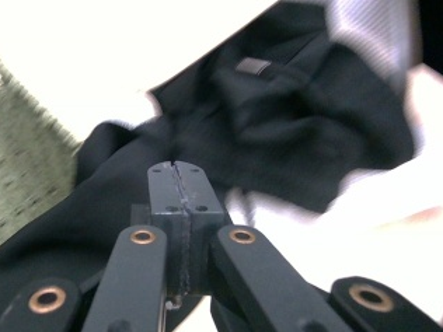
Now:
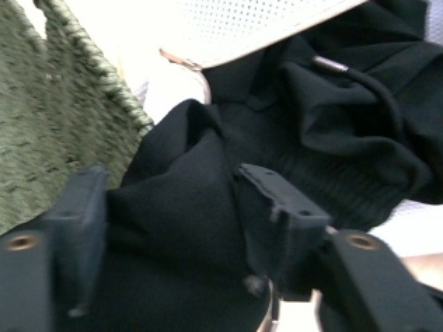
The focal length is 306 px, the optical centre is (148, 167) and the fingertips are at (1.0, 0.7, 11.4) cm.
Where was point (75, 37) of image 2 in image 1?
[18, 88]
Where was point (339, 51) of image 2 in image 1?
[265, 49]
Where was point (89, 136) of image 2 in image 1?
[56, 164]
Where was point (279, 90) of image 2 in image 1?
[218, 94]
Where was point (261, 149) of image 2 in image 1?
[216, 148]
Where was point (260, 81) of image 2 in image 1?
[204, 90]
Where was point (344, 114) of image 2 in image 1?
[276, 104]
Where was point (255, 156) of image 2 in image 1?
[211, 155]
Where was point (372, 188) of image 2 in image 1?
[316, 165]
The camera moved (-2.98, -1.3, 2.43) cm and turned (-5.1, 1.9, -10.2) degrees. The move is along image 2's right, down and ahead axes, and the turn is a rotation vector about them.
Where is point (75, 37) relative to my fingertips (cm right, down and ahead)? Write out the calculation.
In image 1: (18, 88)
Lens distortion: small
With the camera's turn undone = (18, 88) rotated by (5.1, -1.9, 10.2) degrees = (21, 33)
Shift in x = 21 - 75 = -54 px
Pixels from centre = 21 - 148 = -127 px
Depth = (focal length * move right - pixels from centre * move ahead) / shift = (306 * (-2.98) - (-127) * 2.43) / (-54) = (-911.88 - (-308.61)) / (-54) = -603.27 / (-54) = 11.2 cm
Right of the camera = (x - centre x) * depth / focal length = (75 - 148) * 11.2 / 306 = -2.7 cm
Down from the camera = (y - centre y) * depth / focal length = (37 - 167) * 11.2 / 306 = -4.8 cm
From the fingertips = (right, down, depth) - fingertips = (-2.7, -4.8, 11.2) - (1.0, 0.7, 11.4) = (-3.7, -5.5, -0.2) cm
Between the fingers? no
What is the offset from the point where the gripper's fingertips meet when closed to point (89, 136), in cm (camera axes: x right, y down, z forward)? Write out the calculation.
In image 1: (56, 164)
Lens distortion: small
With the camera's turn undone = (56, 164) rotated by (5.1, -1.9, 10.2) degrees = (49, 119)
Shift in x = 49 - 89 = -40 px
Pixels from centre = 49 - 148 = -99 px
Depth = (focal length * move right - pixels from centre * move ahead) / shift = (306 * (-2.98) - (-99) * 2.43) / (-40) = (-911.88 - (-240.57)) / (-40) = -671.31 / (-40) = 16.8 cm
Right of the camera = (x - centre x) * depth / focal length = (89 - 148) * 16.8 / 306 = -3.2 cm
Down from the camera = (y - centre y) * depth / focal length = (136 - 167) * 16.8 / 306 = -1.7 cm
From the fingertips = (right, down, depth) - fingertips = (-3.2, -1.7, 16.8) - (1.0, 0.7, 11.4) = (-4.2, -2.4, 5.4) cm
Between the fingers? no
